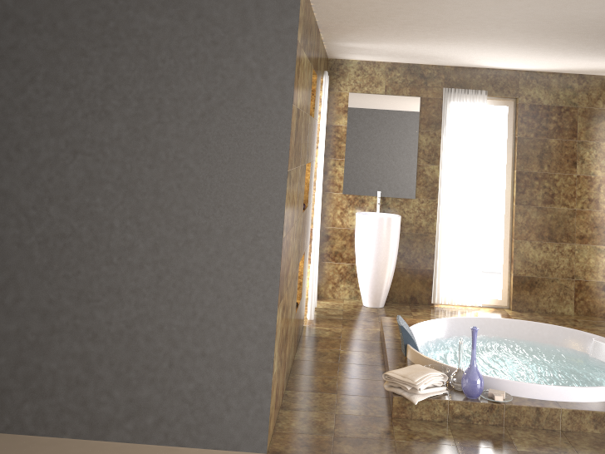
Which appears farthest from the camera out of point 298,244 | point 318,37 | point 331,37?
point 331,37

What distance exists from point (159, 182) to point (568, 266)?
16.8 ft

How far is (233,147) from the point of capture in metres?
3.94

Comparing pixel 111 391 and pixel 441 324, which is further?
pixel 441 324

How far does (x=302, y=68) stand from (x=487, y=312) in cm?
418

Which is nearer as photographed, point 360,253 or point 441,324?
point 441,324

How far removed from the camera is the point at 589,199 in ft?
24.8

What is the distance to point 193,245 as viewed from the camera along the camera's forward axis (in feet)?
13.2

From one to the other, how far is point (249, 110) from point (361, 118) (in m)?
3.87

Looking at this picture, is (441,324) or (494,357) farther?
(441,324)

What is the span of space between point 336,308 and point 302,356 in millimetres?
1678

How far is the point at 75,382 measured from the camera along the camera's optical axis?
413 cm

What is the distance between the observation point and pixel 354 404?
485 centimetres

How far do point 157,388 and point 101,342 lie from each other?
1.24 ft

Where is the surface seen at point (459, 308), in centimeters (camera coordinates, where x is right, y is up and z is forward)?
(161, -81, 770)

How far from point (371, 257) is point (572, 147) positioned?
244 cm

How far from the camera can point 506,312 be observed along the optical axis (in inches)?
302

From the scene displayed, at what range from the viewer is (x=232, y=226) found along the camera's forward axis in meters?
3.98

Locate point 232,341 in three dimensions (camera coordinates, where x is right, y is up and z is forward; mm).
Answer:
(-362, -572, 4046)

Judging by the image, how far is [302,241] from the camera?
567cm

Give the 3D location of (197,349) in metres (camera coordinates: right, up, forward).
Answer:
(-0.54, -0.61, 4.06)

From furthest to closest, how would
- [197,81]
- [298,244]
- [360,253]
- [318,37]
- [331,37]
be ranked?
[360,253]
[331,37]
[318,37]
[298,244]
[197,81]

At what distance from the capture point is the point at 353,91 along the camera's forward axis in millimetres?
7615
